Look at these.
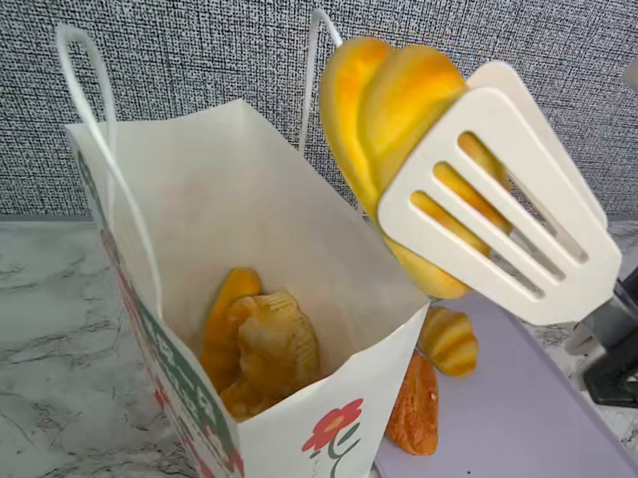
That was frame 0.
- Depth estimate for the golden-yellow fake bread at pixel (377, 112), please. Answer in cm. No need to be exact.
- 14 cm
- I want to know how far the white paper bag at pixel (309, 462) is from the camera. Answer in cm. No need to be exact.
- 25 cm
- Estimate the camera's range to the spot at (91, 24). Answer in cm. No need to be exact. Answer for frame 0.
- 53 cm
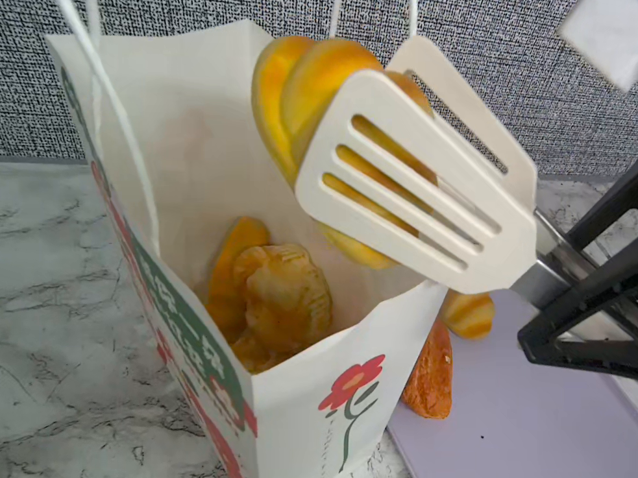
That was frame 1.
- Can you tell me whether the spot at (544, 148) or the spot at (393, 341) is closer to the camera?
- the spot at (393, 341)
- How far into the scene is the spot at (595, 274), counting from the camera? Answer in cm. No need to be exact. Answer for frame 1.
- 15 cm
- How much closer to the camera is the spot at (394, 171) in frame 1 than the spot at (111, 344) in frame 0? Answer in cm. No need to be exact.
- 37 cm
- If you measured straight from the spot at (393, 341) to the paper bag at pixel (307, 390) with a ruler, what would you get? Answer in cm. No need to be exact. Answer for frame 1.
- 5 cm
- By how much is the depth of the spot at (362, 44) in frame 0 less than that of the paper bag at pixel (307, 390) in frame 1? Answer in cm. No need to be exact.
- 3 cm
